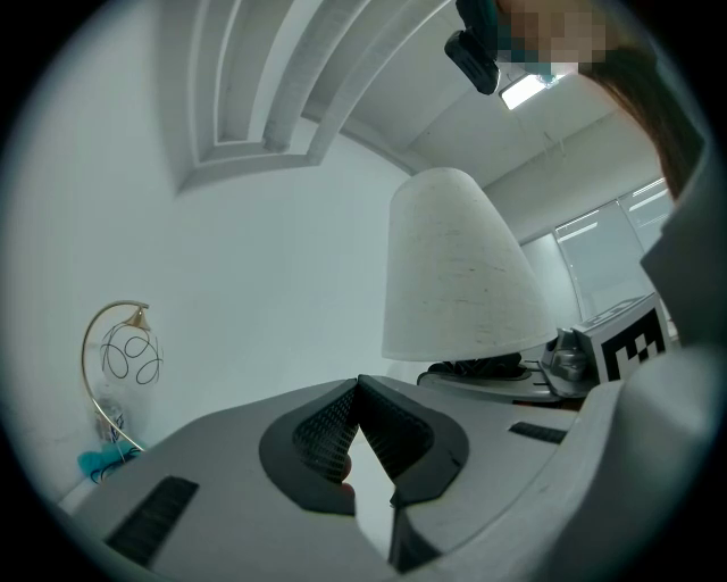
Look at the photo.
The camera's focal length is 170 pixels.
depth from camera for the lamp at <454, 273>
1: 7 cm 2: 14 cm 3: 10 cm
3: 10 cm
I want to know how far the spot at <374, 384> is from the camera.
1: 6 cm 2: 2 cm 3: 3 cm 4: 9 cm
4: 9 cm
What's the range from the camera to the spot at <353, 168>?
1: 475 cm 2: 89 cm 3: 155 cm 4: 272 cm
2: 89 cm
